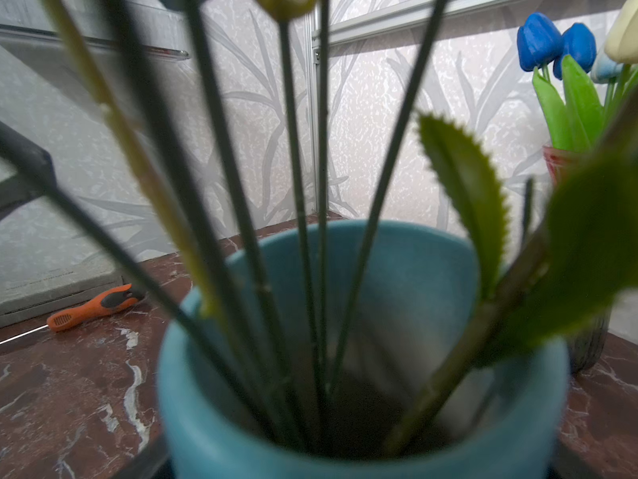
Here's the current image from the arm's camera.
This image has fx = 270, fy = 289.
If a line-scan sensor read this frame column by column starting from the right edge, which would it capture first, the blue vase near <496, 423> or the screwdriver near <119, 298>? the blue vase
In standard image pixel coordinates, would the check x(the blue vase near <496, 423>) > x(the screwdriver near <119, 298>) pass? yes
